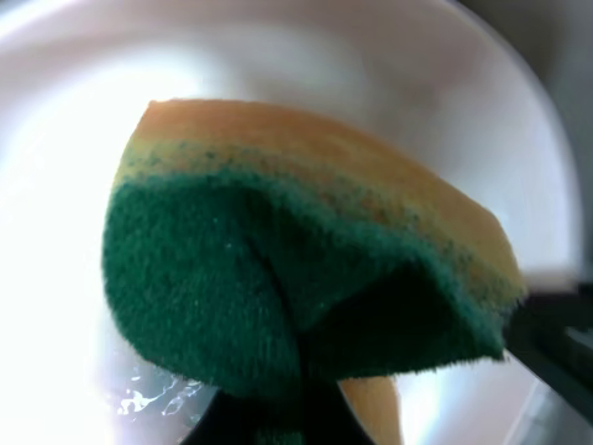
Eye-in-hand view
Using depth, how far is the surface at x=21, y=266 from the sponge at x=294, y=272? Answer: 5.6cm
From this vantage point, how far off is the sponge at x=294, y=272? Answer: 7.4cm
Distance of the surface at x=176, y=252 from the lens? Answer: 7.2cm
